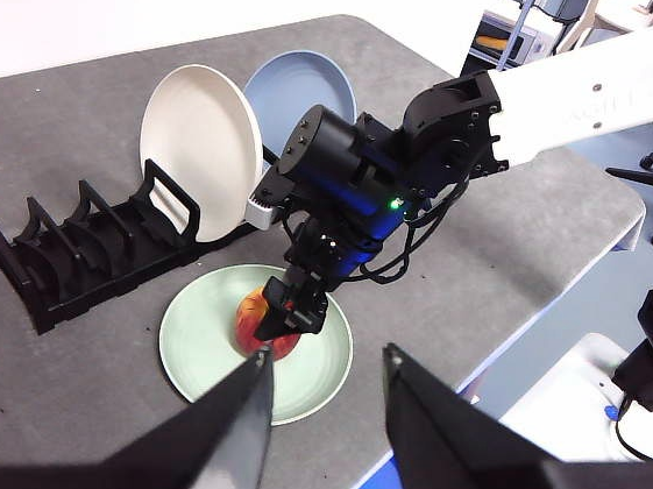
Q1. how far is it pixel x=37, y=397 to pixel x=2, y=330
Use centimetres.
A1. 9 cm.

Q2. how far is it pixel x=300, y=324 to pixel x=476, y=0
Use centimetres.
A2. 149 cm.

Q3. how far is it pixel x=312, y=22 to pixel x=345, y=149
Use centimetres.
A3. 88 cm.

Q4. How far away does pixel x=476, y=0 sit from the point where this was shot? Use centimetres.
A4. 163 cm.

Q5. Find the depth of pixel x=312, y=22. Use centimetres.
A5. 116 cm.

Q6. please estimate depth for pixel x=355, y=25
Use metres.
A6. 1.19 m.

